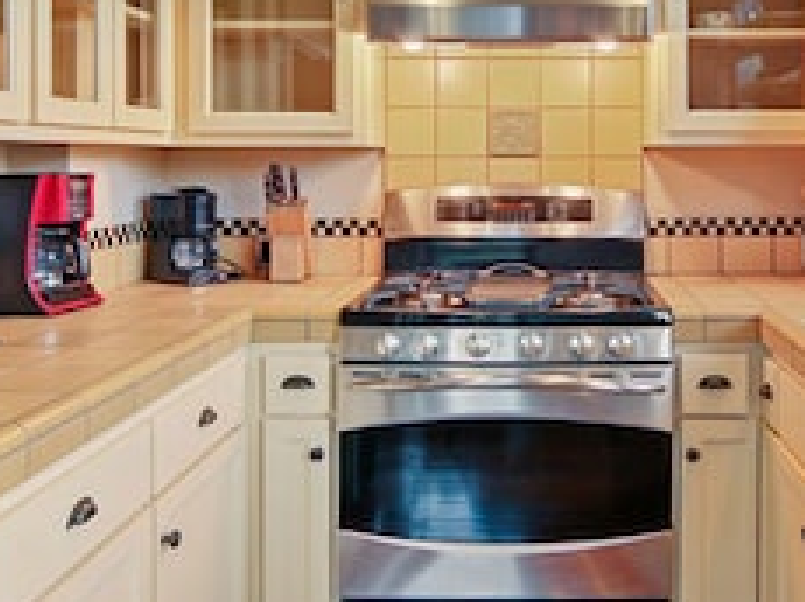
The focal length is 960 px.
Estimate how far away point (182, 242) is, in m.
2.59
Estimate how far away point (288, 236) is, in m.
2.61
